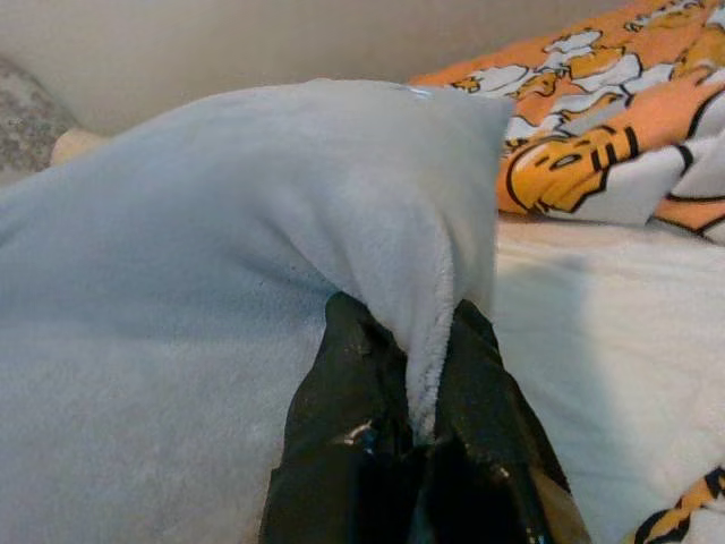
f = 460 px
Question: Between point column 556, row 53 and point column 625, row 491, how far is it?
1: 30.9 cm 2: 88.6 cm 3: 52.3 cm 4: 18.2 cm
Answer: 2: 88.6 cm

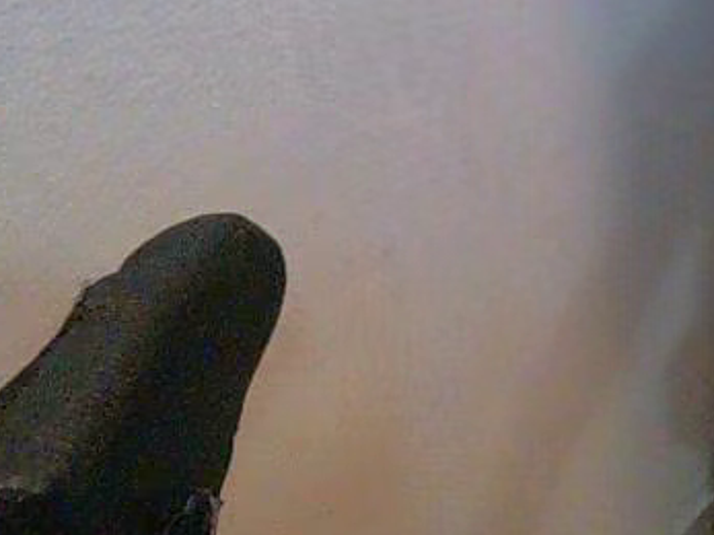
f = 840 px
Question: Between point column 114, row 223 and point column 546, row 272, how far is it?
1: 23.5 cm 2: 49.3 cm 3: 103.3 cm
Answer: 1: 23.5 cm

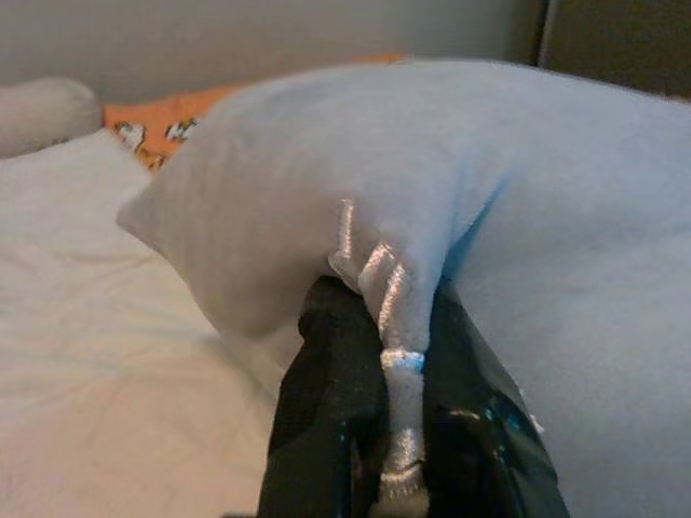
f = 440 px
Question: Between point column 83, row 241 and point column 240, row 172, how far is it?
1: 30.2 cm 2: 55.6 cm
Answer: 2: 55.6 cm

